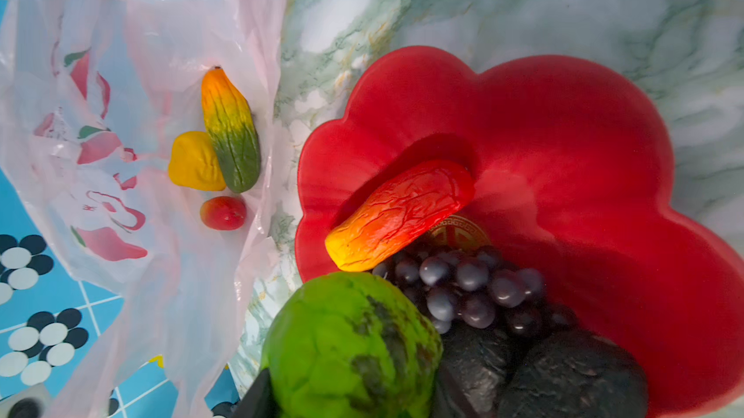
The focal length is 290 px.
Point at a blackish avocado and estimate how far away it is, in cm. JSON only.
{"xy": [573, 405], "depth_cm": 12.4}
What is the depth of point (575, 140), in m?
0.13
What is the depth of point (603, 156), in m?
0.12
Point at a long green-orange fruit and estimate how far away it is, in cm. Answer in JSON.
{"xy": [228, 118], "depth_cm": 32.4}
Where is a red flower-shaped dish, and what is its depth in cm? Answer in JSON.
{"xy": [555, 133], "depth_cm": 13.7}
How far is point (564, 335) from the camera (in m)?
0.14
